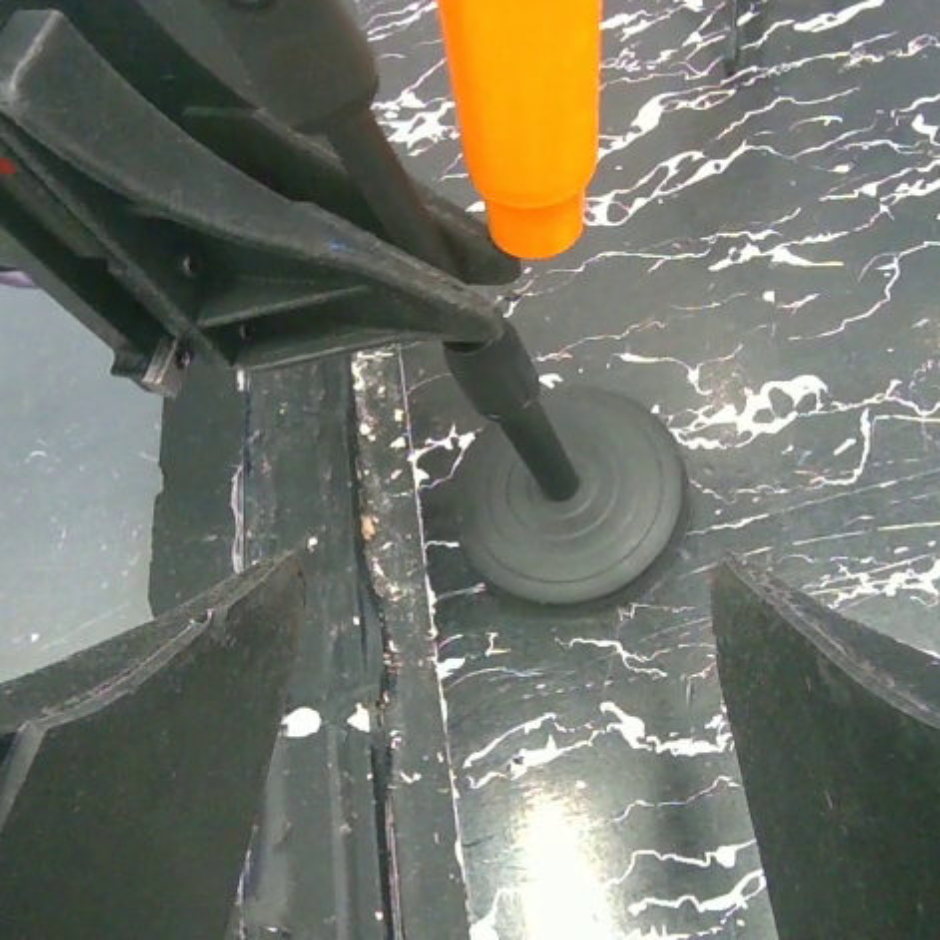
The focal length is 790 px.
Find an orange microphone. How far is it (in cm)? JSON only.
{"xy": [521, 40], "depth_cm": 15.4}
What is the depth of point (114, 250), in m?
0.171
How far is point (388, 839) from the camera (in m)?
0.328
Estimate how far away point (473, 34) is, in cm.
15.1
